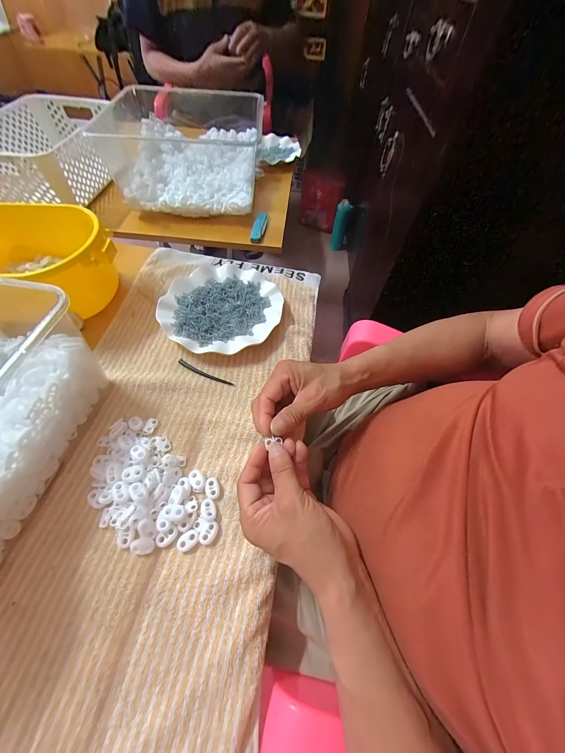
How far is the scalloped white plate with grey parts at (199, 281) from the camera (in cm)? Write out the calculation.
Opposite edges: (156, 309), (283, 309)
True size across the line of sight ≈ 20.2 cm
Size in pixels = 283 − 156 = 127 px
Focal length ≈ 270 px
Distance from the camera = focal length × true size ÷ size in pixels = 270 × 20.2 ÷ 127 = 42.9 cm
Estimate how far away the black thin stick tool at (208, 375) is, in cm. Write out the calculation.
Opposite edges: (178, 360), (232, 386)
True size across the line of sight ≈ 8.4 cm
Size in pixels = √((232 − 178)² + (386 − 360)²) = 60 px
Distance from the camera = focal length × true size ÷ size in pixels = 270 × 8.4 ÷ 60 = 37.8 cm
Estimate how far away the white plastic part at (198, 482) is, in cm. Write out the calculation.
Opposite edges: (197, 469), (197, 493)
True size across the line of sight ≈ 2.6 cm
Size in pixels = 493 − 469 = 24 px
Distance from the camera = focal length × true size ÷ size in pixels = 270 × 2.6 ÷ 24 = 29.2 cm
